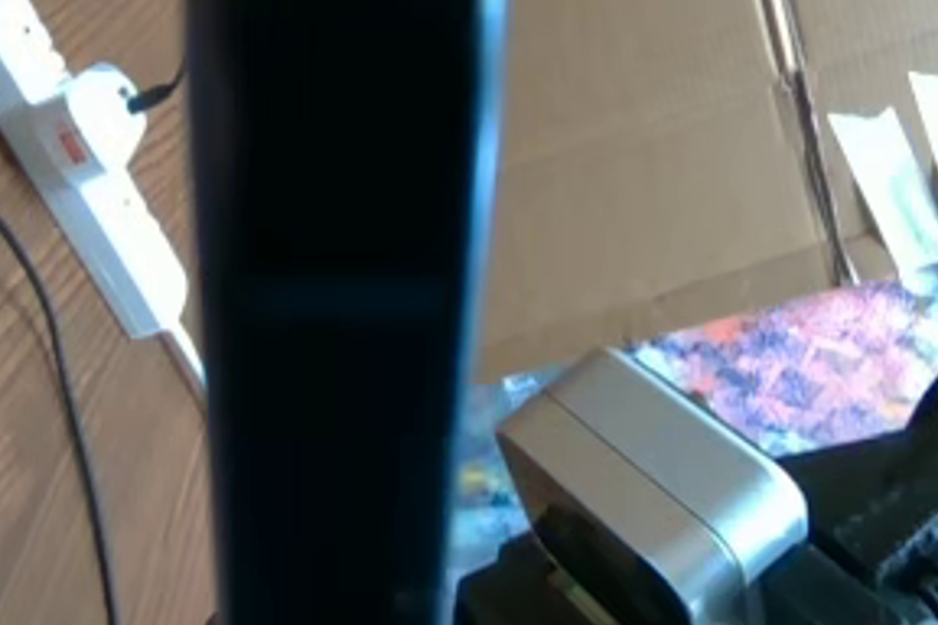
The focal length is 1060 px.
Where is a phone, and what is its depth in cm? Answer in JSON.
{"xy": [340, 262], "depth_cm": 4.6}
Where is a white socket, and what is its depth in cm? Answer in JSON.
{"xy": [83, 148], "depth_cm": 53.3}
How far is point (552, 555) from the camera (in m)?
0.192
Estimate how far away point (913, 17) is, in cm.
85.6
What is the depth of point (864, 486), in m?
0.148
